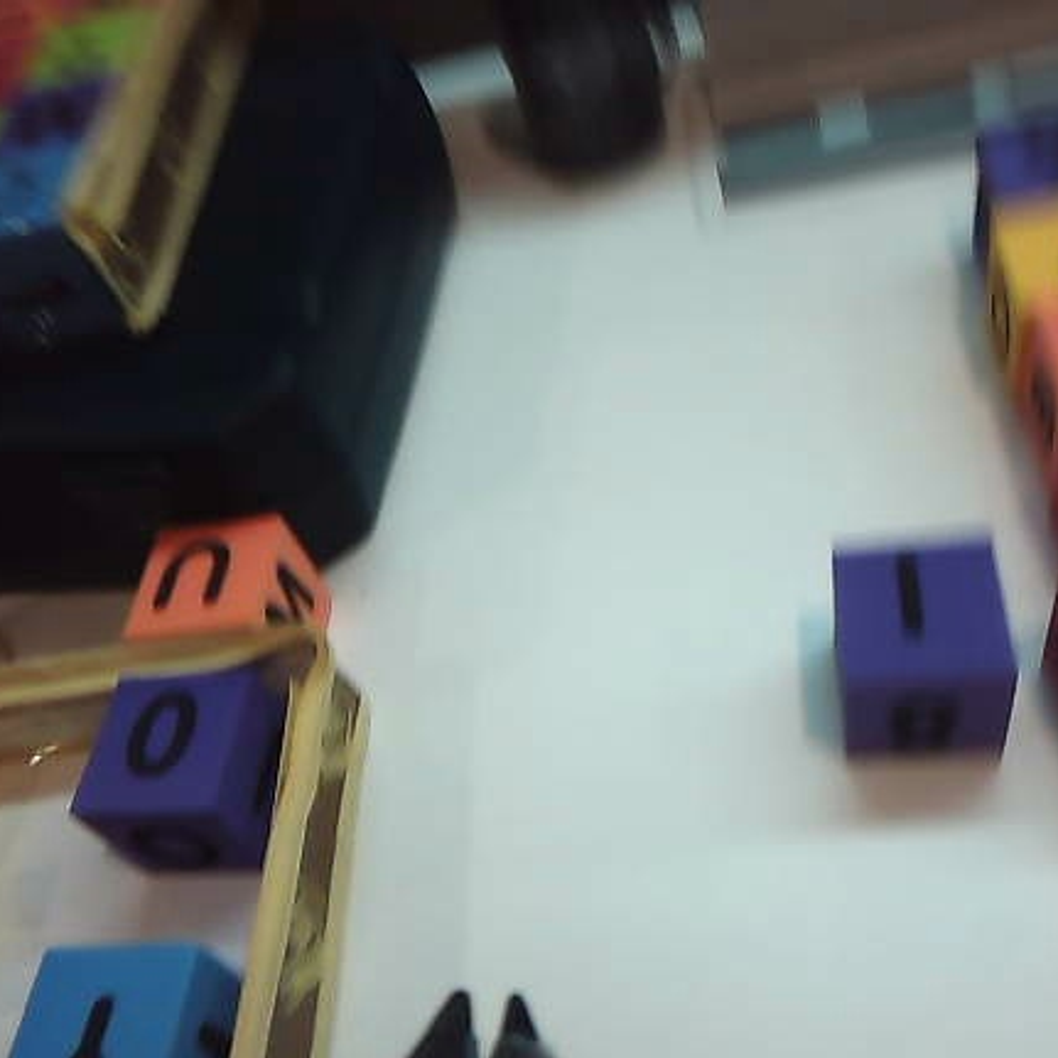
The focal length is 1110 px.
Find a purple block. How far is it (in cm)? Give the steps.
Position in the image: (929, 676)
Edge pixels: (921, 545), (928, 751)
Apparent size = sqrt((928 - 921)^2 + (751 - 545)^2) = 206 px
True size: about 6.8 cm
Distance from the camera = focal length * true size / apparent size = 1110 * 6.8 / 206 = 36.6 cm
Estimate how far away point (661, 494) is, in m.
0.46
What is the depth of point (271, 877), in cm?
33.9
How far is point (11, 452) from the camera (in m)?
0.42
